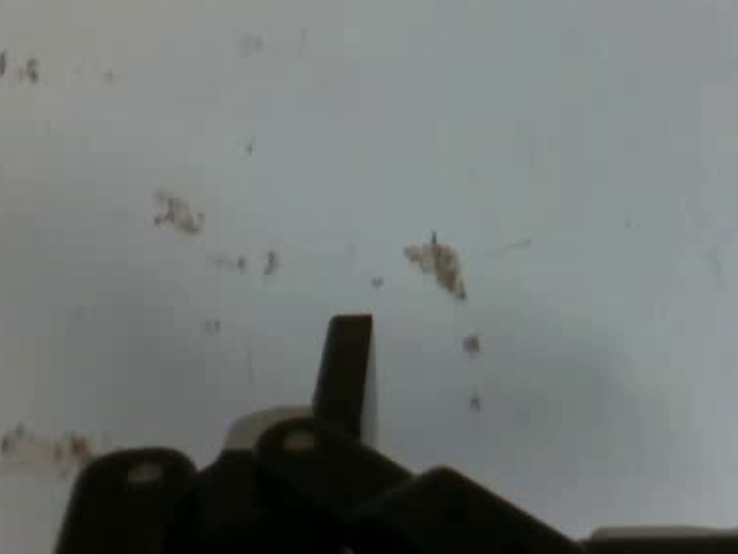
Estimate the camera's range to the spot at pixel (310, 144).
0.318 m.
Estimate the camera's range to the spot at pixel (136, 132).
0.323 m.
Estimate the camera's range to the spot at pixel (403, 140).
0.315 m.
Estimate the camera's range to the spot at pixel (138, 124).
0.324 m.
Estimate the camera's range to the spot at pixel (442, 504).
0.116 m.
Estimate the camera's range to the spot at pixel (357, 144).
0.316 m.
